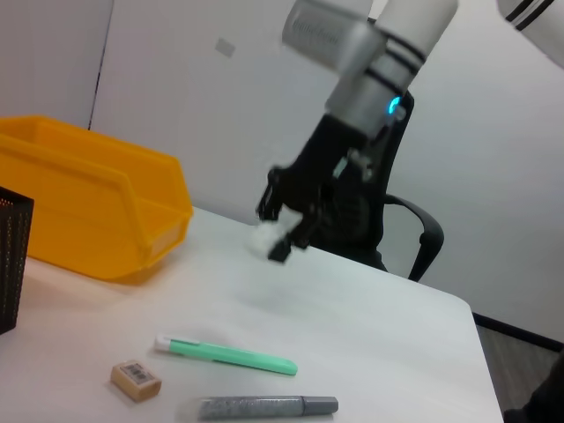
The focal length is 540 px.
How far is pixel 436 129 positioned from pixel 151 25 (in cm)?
185.9

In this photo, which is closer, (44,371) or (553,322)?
(44,371)

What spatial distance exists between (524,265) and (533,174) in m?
0.445

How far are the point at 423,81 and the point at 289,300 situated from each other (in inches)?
79.62

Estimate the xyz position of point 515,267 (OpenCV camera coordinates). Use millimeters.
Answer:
(1148, 258, 2600)

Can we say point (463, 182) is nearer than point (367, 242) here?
No

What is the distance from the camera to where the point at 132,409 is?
15.00 inches

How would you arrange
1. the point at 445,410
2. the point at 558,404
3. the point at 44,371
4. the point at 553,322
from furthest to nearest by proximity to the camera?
the point at 553,322 > the point at 558,404 > the point at 445,410 > the point at 44,371

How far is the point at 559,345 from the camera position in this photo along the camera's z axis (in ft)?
8.886

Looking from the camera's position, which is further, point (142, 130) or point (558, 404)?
point (558, 404)

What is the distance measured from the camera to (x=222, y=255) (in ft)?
2.345

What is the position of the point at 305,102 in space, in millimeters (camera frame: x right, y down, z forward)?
(47, -178, 856)

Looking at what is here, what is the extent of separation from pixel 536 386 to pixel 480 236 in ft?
2.281

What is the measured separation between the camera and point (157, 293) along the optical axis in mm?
558

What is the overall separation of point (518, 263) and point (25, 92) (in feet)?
7.994

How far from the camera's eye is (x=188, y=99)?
87.5 cm

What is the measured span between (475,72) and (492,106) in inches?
6.57

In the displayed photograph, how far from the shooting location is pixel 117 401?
0.385 metres

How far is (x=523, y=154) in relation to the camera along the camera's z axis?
2.443m

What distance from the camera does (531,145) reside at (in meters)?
2.428

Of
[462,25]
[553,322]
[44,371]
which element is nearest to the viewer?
[44,371]

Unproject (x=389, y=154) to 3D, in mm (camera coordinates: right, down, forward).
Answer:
(400, -208, 1883)

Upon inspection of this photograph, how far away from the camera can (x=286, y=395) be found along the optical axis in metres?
0.449
